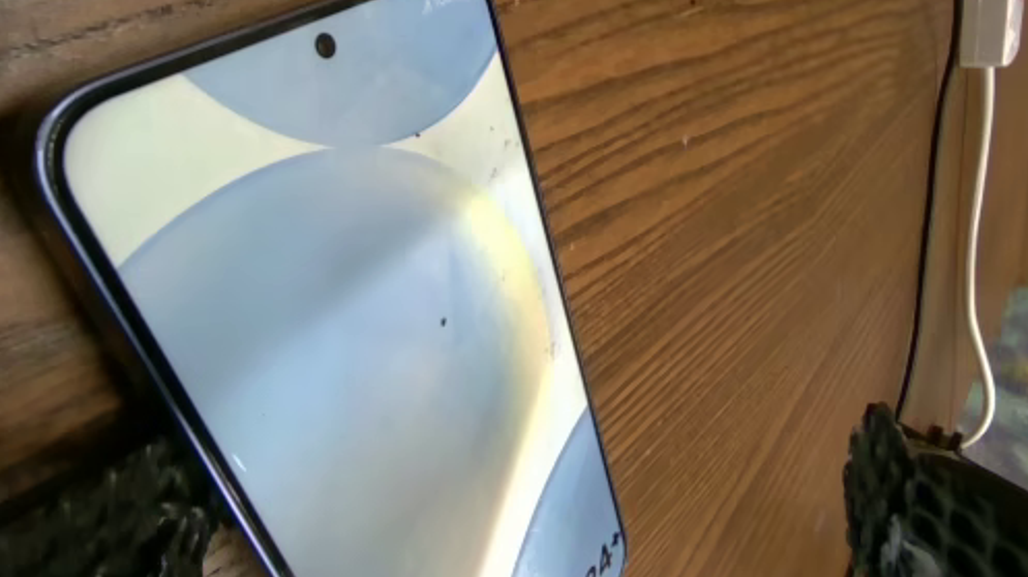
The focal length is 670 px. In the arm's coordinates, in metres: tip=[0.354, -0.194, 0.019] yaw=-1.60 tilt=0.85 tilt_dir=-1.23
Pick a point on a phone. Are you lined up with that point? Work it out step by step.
Phone: at (286, 187)
Where the gripper would land if lowered straight down: (398, 379)
Offset right in the image ≈ -0.019 m
Offset up in the image ≈ 0.035 m
Image right, in the arm's axes = (cos(yaw), sin(yaw)) = (cos(-1.60), sin(-1.60)) = (-0.029, -1.000)
Image up, in the arm's axes = (-sin(yaw), cos(yaw)) = (1.000, -0.029)
Move = offset right · image right + offset up · image up = -0.019 · (-0.029, -1.000) + 0.035 · (1.000, -0.029) = (0.036, 0.018) m
Target = tip + move = (0.354, -0.194) + (0.036, 0.018) = (0.390, -0.176) m
Length of the move = √(0.036² + 0.018²) = 0.040 m
Lined up (within 0.02 m)? 0.040 ≥ 0.02, so no
